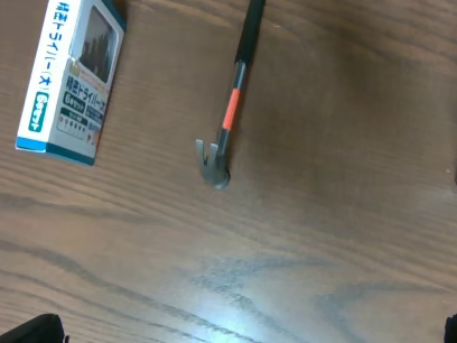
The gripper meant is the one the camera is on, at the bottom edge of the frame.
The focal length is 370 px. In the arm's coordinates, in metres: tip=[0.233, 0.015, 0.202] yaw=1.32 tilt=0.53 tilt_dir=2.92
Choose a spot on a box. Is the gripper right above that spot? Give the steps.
Box: pixel (85, 26)
Spot straight below the gripper: (268, 261)
Error right in the image: about -0.133 m
Error up in the image: about 0.172 m
Image right, in the arm's axes = (cos(yaw), sin(yaw)) = (cos(1.32), sin(1.32)) = (0.248, 0.969)
Image up, in the arm's axes = (-sin(yaw), cos(yaw)) = (-0.969, 0.248)
Move = error right * image right + error up * image up = -0.133 * (0.248, 0.969) + 0.172 * (-0.969, 0.248) = (-0.200, -0.086) m
Goal = tip + move = (0.233, 0.015) + (-0.200, -0.086) = (0.033, -0.071) m
Distance to move = sqrt((-0.200)^2 + (-0.086)^2) = 0.218 m
Lined up (within 0.02 m)? 0.218 >= 0.02, so no
